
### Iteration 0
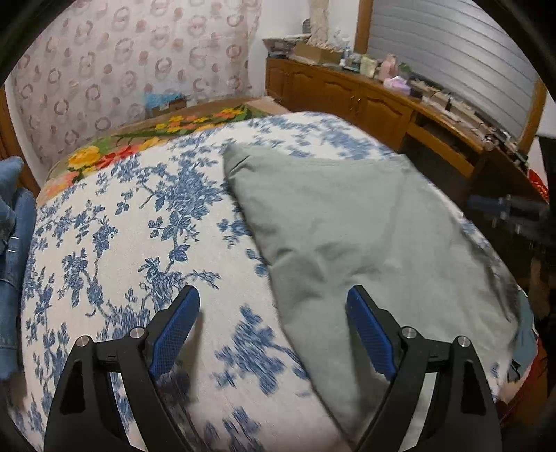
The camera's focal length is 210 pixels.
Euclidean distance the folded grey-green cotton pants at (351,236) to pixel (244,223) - 8 cm
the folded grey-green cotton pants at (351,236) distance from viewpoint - 15 cm
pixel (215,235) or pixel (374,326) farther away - Pixel (215,235)
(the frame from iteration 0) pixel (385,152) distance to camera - 25 cm
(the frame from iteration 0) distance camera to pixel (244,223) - 16 cm

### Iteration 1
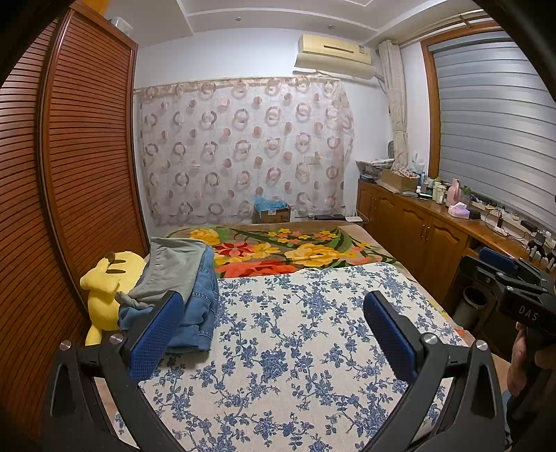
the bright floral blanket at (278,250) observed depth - 121 cm
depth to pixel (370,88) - 179 cm
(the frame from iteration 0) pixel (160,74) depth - 118 cm
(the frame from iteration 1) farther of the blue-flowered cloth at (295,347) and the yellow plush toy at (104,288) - The yellow plush toy
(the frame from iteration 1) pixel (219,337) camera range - 36 cm
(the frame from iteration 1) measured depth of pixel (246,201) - 214 cm
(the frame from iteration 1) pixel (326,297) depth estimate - 46 cm
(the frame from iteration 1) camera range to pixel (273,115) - 186 cm
